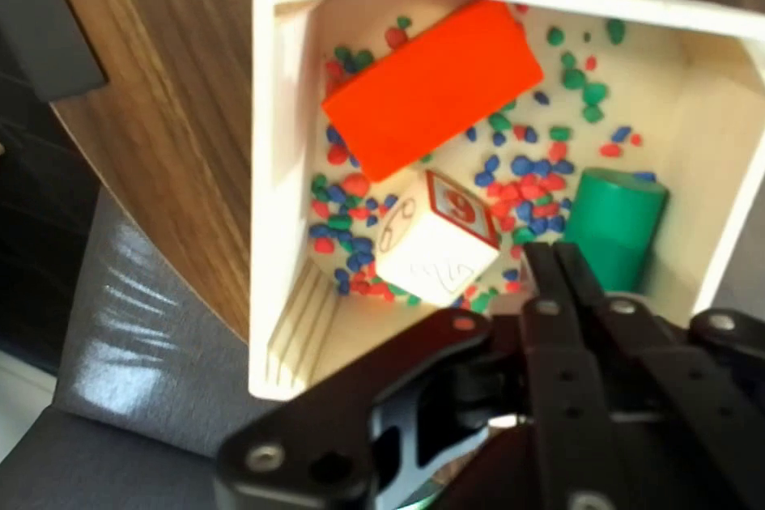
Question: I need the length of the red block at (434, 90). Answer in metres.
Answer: 0.060 m

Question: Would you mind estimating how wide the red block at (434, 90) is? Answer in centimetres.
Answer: 3.1 cm

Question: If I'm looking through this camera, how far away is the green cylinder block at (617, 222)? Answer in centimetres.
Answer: 20.2 cm

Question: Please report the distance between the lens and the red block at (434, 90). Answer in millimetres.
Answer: 170 mm

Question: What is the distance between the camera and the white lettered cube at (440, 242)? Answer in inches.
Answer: 7.7 in

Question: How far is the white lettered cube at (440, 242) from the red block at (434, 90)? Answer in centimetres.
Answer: 5.2 cm

